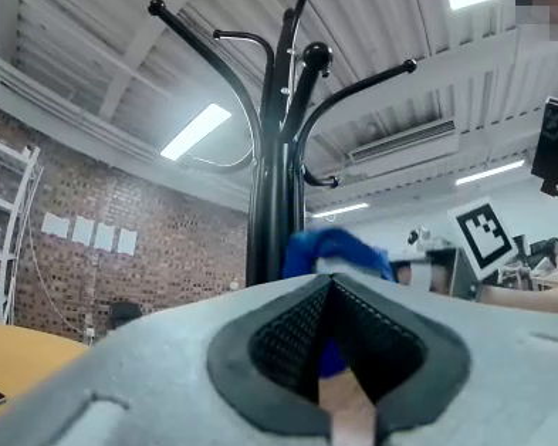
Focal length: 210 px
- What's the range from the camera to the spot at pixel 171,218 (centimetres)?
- 339.0 centimetres
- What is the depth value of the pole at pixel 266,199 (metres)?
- 0.228 metres
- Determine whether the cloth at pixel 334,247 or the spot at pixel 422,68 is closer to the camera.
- the cloth at pixel 334,247
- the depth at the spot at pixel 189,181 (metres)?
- 3.594 metres
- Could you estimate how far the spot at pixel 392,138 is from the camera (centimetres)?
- 242.2 centimetres
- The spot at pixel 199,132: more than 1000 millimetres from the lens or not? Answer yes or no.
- yes
